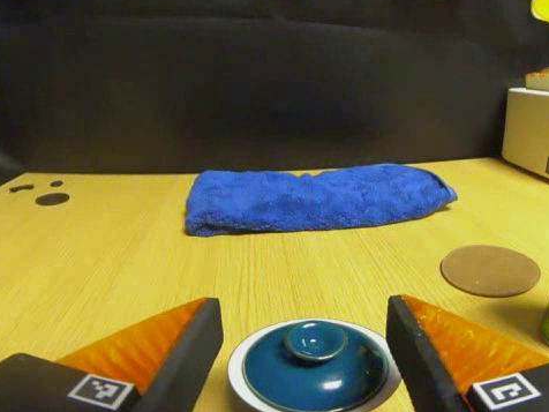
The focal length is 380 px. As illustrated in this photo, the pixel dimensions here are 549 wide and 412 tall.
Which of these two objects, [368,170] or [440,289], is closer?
[440,289]

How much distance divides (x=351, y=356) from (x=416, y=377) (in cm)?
4.5

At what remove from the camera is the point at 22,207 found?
441 millimetres

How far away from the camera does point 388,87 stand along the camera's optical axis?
1.743ft

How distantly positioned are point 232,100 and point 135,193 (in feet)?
0.706

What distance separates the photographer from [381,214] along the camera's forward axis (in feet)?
1.389

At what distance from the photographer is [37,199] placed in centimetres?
47.5

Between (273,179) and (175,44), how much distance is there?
0.261 metres

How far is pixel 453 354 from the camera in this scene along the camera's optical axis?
9.8 cm

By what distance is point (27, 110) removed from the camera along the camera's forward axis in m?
0.481

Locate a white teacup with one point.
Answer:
(257,402)

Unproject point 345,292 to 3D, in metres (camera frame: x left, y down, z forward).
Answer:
(-0.057, 0.084, 0.296)

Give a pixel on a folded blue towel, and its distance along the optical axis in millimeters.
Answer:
(314, 199), 439 millimeters

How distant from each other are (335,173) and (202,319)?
426mm

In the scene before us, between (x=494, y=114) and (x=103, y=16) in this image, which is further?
(x=494, y=114)

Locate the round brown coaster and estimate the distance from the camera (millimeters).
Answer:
[489, 270], 293 millimeters

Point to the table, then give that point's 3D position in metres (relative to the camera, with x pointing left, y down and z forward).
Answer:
(121, 267), at (0.146, 0.072, 0.328)

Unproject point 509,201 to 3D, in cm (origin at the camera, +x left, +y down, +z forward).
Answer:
(-33.0, 0.9, 44.6)

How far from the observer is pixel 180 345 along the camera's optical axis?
0.378ft

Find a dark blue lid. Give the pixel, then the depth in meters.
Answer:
(314,368), 0.138 meters

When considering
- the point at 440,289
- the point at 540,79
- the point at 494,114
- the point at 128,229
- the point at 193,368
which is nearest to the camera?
the point at 193,368

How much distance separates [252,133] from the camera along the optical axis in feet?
1.818
